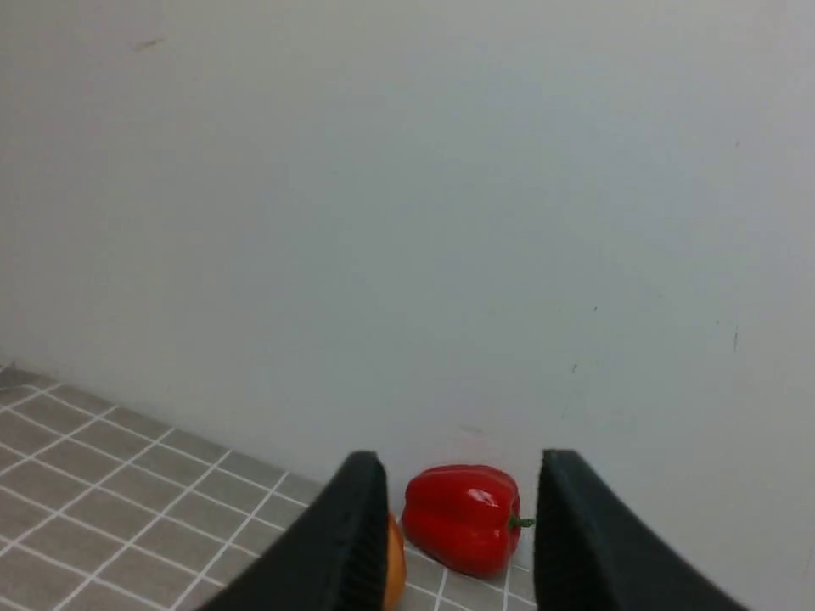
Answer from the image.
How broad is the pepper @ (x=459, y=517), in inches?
Around 3.4 in across.

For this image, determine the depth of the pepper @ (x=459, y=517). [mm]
Looks like 523 mm.

